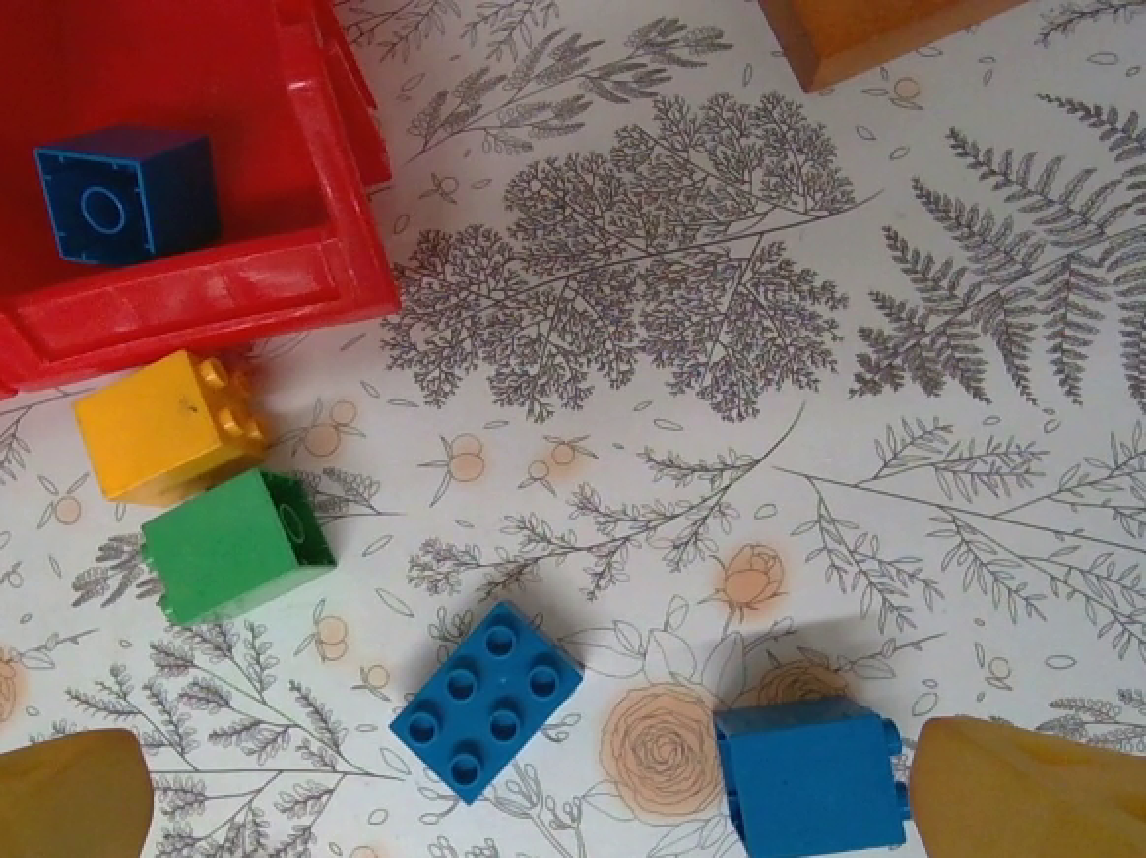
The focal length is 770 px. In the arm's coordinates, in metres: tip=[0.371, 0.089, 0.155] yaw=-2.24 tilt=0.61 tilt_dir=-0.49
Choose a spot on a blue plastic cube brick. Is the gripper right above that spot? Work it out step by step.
Blue plastic cube brick: pixel (505, 679)
Going straight down, the gripper lands at: (579, 670)
Gap right in the image ≈ -0.021 m
Gap up in the image ≈ -0.003 m
Image right, in the arm's axes = (cos(yaw), sin(yaw)) = (cos(-2.24), sin(-2.24)) = (-0.620, -0.784)
Image up, in the arm's axes = (-sin(yaw), cos(yaw)) = (0.784, -0.620)
Move = gap right × image right + gap up × image up = -0.021 × (-0.620, -0.784) + (-0.003) × (0.784, -0.620) = (0.011, 0.018) m
New position = tip + move = (0.371, 0.089) + (0.011, 0.018) = (0.382, 0.107) m
Length of the move = √(0.011² + 0.018²) = 0.021 m
Lined up (within 0.02 m)? 0.021 ≥ 0.02, so no
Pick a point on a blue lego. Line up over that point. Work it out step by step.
Blue lego: pixel (806, 766)
Going straight down, the gripper lands at: (579, 670)
Gap right in the image ≈ 0.056 m
Gap up in the image ≈ -0.023 m
Image right, in the arm's axes = (cos(yaw), sin(yaw)) = (cos(-2.24), sin(-2.24)) = (-0.620, -0.784)
Image up, in the arm's axes = (-sin(yaw), cos(yaw)) = (0.784, -0.620)
Move = gap right × image right + gap up × image up = 0.056 × (-0.620, -0.784) + (-0.023) × (0.784, -0.620) = (-0.053, -0.030) m
New position = tip + move = (0.371, 0.089) + (-0.053, -0.030) = (0.318, 0.059) m
Length of the move = √((-0.053)² + (-0.030)²) = 0.061 m
Lined up already (within 0.02 m)? 0.061 ≥ 0.02, so no
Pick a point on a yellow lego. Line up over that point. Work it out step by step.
Yellow lego: pixel (172, 428)
Going straight down, the gripper lands at: (579, 670)
Gap right in the image ≈ -0.114 m
Gap up in the image ≈ 0.069 m
Image right, in the arm's axes = (cos(yaw), sin(yaw)) = (cos(-2.24), sin(-2.24)) = (-0.620, -0.784)
Image up, in the arm's axes = (-sin(yaw), cos(yaw)) = (0.784, -0.620)
Move = gap right × image right + gap up × image up = -0.114 × (-0.620, -0.784) + 0.069 × (0.784, -0.620) = (0.125, 0.047) m
New position = tip + move = (0.371, 0.089) + (0.125, 0.047) = (0.496, 0.136) m
Length of the move = √(0.125² + 0.047²) = 0.134 m
Lined up already (within 0.02 m)? 0.134 ≥ 0.02, so no
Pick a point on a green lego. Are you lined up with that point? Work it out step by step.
Green lego: pixel (243, 542)
Going straight down, the gripper lands at: (579, 670)
Gap right in the image ≈ -0.093 m
Gap up in the image ≈ 0.036 m
Image right, in the arm's axes = (cos(yaw), sin(yaw)) = (cos(-2.24), sin(-2.24)) = (-0.620, -0.784)
Image up, in the arm's axes = (-sin(yaw), cos(yaw)) = (0.784, -0.620)
Move = gap right × image right + gap up × image up = -0.093 × (-0.620, -0.784) + 0.036 × (0.784, -0.620) = (0.086, 0.051) m
New position = tip + move = (0.371, 0.089) + (0.086, 0.051) = (0.457, 0.140) m
Length of the move = √(0.086² + 0.051²) = 0.100 m
Lined up (within 0.02 m)? 0.100 ≥ 0.02, so no
